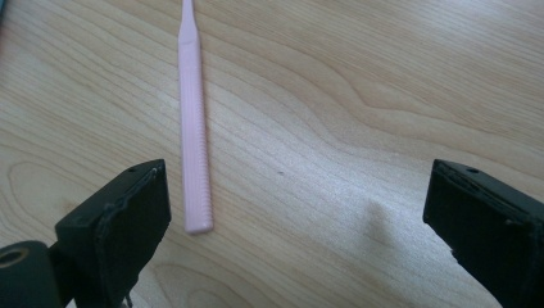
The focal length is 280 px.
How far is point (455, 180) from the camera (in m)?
0.08
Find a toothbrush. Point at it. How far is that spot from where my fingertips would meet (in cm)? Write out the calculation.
Where the fingertips would meet: at (293, 170), depth ≈ 11.2 cm
Toothbrush: at (194, 135), depth ≈ 14.1 cm
Forward = object depth - fingertip depth = 14.1 - 11.2 = 2.9 cm
Right of the fingertips ≈ -4.8 cm
Down from the fingertips ≈ -1.6 cm
Distance = sqrt(forward^2 + right^2 + down^2) = sqrt(2.9^2 + (-4.8)^2 + (-1.6)^2) = 5.8 cm
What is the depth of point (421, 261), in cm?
11.8
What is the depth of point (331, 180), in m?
0.13
